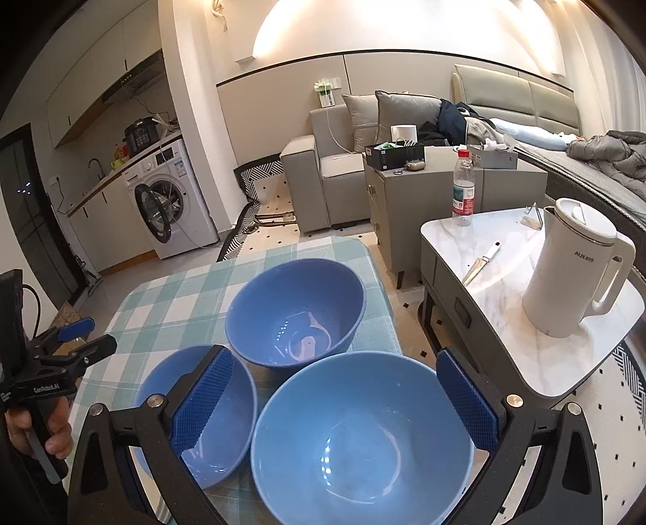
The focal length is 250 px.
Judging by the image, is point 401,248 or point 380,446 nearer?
point 380,446

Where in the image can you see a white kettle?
[573, 270]

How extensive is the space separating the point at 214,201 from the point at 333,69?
136.1cm

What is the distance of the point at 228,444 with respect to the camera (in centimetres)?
21.9

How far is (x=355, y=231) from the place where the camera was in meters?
1.45

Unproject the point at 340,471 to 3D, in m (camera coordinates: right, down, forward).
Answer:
(0.006, 0.183, 0.183)

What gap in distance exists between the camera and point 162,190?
135.0cm

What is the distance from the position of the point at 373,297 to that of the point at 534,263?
0.47 m

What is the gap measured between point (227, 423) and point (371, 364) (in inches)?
7.45

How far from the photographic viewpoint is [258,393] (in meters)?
0.28

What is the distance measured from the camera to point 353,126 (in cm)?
151.4

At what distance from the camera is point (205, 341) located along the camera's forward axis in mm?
368

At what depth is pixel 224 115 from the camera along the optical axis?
5.117ft

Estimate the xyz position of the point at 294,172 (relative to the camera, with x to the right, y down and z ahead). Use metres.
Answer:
(-0.214, -0.570, 1.225)

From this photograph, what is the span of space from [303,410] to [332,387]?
0.03m

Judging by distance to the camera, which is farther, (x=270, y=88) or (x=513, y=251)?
(x=270, y=88)

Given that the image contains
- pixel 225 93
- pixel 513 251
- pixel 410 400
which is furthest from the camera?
pixel 225 93

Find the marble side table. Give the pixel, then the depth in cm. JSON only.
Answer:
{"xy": [505, 290], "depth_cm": 44.1}

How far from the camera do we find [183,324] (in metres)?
0.41
